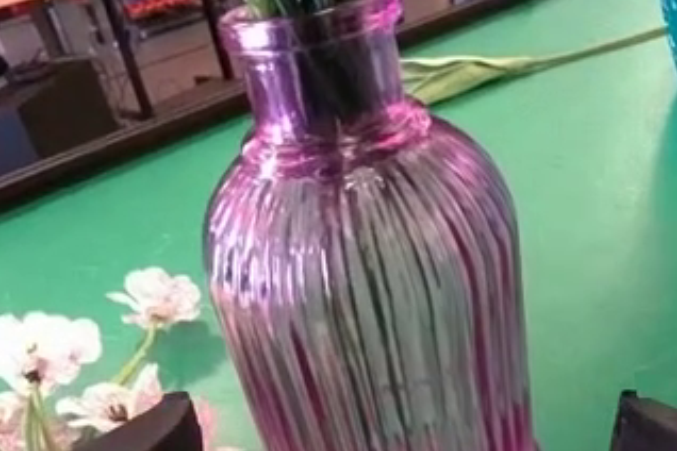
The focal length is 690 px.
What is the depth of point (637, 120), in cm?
36.8
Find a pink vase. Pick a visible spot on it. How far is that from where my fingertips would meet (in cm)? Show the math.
Where the fingertips would meet: pixel (415, 424), depth: about 11.0 cm
Pink vase: pixel (360, 245), depth: about 10.9 cm
Forward = object depth - fingertip depth = 10.9 - 11.0 = -0.1 cm
Right of the fingertips: about -0.9 cm
Down from the fingertips: about -2.8 cm
Straight-line distance = sqrt(forward^2 + right^2 + down^2) = sqrt((-0.1)^2 + (-0.9)^2 + (-2.8)^2) = 2.9 cm
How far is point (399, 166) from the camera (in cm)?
11.0
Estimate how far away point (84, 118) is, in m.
2.476
